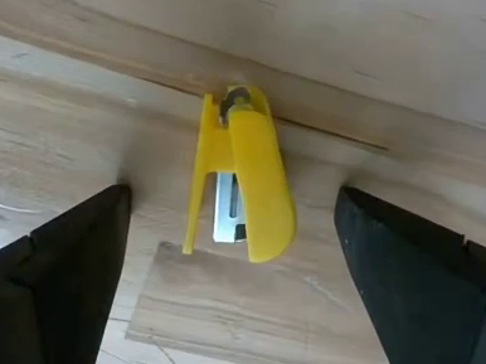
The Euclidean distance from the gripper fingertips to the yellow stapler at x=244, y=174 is 0.031 metres.
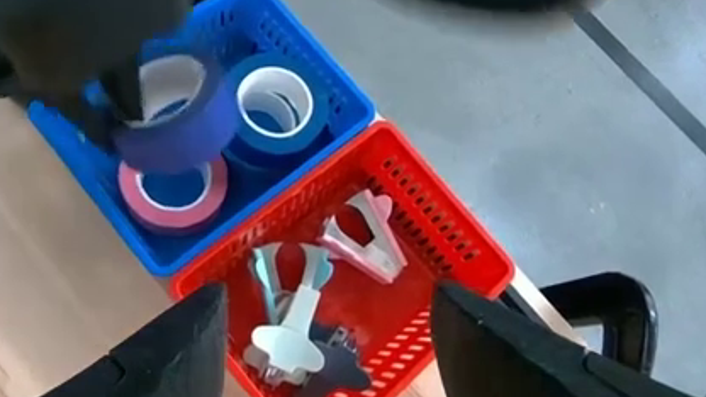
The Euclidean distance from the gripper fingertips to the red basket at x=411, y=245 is 0.240 metres.
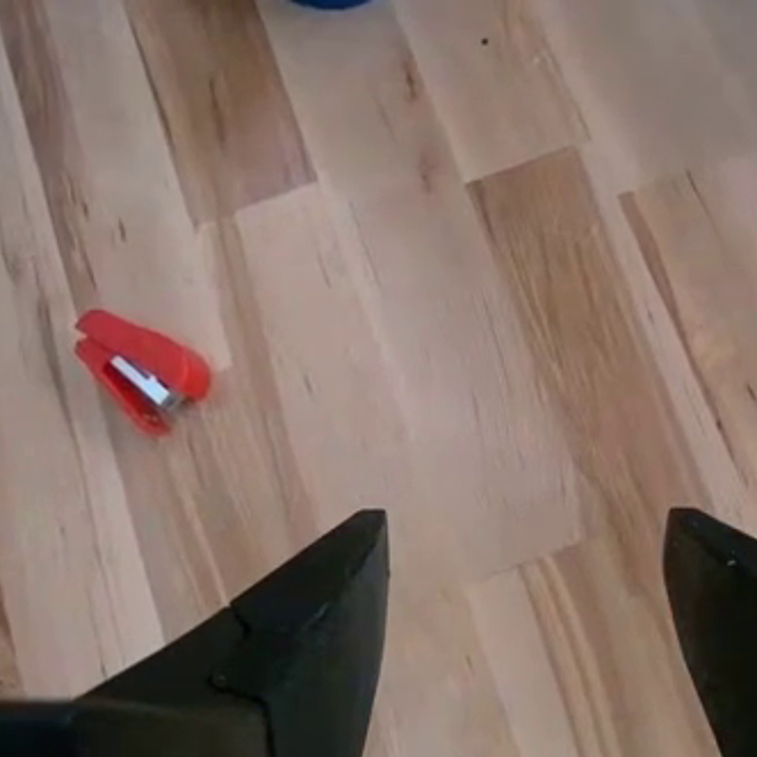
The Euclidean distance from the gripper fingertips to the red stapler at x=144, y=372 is 0.155 metres.
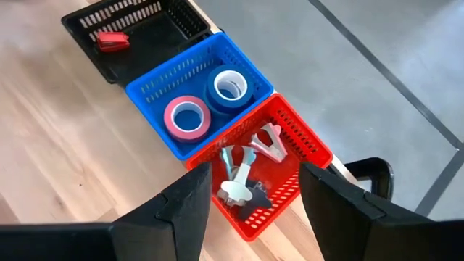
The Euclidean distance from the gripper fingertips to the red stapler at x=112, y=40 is 0.316 metres.
